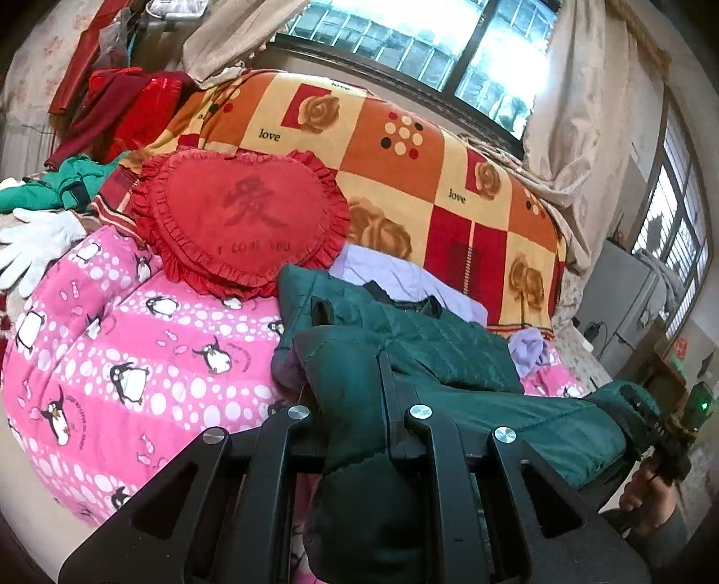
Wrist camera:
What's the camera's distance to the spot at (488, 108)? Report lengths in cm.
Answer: 105.1
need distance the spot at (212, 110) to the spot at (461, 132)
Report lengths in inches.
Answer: 34.5
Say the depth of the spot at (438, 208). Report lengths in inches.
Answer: 27.0
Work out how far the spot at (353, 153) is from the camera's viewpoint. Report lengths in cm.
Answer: 63.1
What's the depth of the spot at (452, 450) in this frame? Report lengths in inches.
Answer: 2.5
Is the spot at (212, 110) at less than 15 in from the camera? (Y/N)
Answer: N
